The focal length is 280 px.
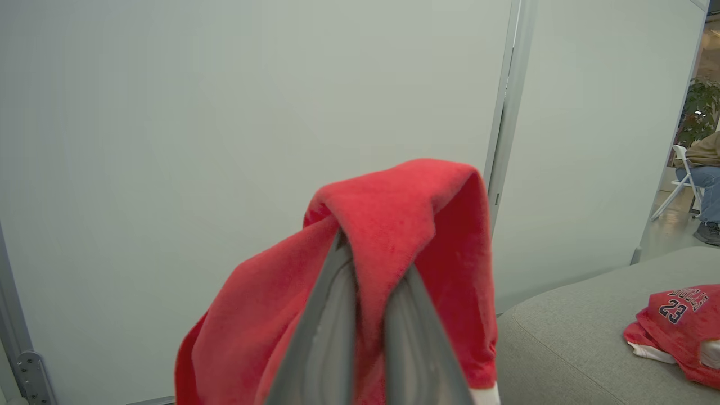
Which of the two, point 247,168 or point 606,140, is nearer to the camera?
point 247,168

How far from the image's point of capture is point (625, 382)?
351 millimetres

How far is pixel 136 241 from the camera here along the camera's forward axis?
449 mm

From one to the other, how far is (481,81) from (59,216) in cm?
84.1

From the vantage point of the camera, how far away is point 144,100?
402 millimetres

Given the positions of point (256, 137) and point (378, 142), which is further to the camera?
point (378, 142)

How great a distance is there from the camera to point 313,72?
48.4cm

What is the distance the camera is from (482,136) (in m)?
0.68

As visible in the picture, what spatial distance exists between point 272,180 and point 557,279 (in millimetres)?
1027

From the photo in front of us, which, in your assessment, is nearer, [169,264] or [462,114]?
[169,264]

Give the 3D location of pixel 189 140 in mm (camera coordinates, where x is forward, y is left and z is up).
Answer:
(440, 278, 88)

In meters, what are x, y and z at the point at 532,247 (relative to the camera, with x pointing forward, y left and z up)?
(0.860, -0.547, -0.169)

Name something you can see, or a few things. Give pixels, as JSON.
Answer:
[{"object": "red garment", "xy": [394, 207]}]

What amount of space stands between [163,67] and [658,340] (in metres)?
0.84

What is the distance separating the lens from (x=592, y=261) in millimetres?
1001

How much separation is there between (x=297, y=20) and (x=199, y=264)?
0.46 metres

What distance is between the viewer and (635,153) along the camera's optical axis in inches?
35.94

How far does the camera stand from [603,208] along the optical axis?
0.93 m
